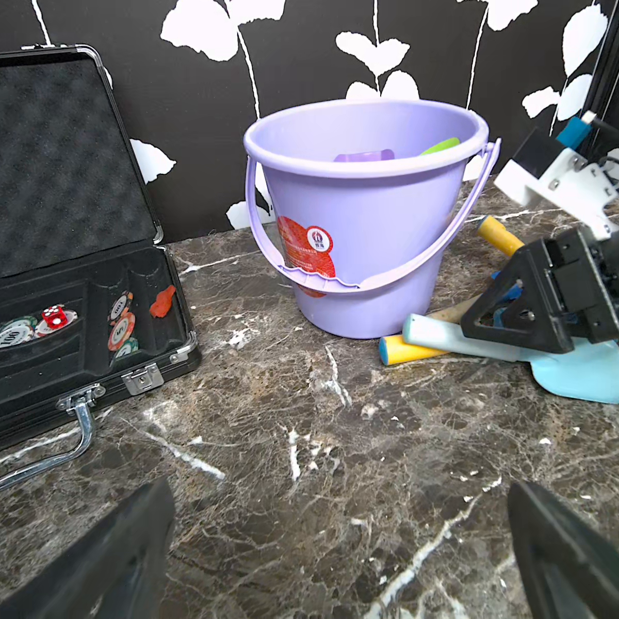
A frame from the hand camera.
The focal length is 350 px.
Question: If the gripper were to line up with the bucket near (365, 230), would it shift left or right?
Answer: Right.

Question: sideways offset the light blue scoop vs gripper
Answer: Right: 219 mm.

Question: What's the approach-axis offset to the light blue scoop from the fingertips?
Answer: 186 mm.

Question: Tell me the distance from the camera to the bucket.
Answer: 267 mm.

